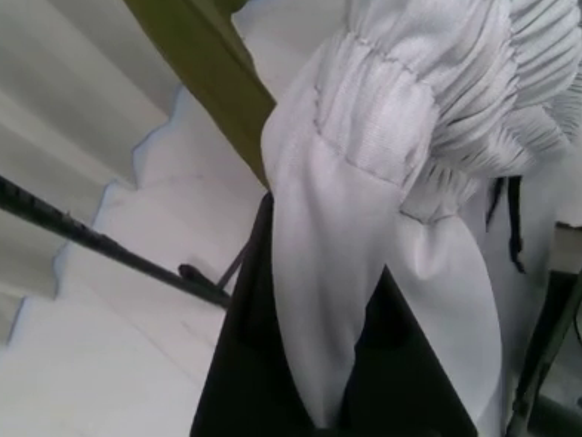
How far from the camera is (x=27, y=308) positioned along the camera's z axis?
140.4 cm

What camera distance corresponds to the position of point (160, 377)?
3.940 feet

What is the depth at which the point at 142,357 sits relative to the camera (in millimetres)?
1237

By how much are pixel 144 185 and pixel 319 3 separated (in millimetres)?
806

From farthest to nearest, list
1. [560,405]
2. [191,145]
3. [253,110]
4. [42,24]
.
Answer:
[191,145]
[42,24]
[253,110]
[560,405]

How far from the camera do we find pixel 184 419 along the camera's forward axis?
1140mm

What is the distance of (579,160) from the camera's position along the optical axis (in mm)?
1072

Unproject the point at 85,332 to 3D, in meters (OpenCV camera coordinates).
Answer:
(-0.576, 0.320, 1.314)

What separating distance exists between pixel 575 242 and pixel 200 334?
2.764 feet

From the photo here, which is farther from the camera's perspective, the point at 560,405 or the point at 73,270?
the point at 73,270

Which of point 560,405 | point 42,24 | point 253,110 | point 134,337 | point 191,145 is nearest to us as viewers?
point 560,405

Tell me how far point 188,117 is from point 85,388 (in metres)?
0.841

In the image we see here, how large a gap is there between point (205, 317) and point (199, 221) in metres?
0.275

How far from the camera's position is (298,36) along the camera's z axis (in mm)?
1516

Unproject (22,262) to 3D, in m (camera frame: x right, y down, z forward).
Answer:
(-0.771, 0.128, 1.335)

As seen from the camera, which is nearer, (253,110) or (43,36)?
(253,110)

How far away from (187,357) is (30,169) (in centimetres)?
64.9

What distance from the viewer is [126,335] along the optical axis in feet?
4.184

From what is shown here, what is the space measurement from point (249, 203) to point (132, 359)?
1.688ft

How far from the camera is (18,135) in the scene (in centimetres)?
118.4

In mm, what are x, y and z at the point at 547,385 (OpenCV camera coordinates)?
(164, 108, 320)

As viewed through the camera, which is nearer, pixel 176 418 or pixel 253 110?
pixel 253 110

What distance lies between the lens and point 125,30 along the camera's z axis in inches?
49.77
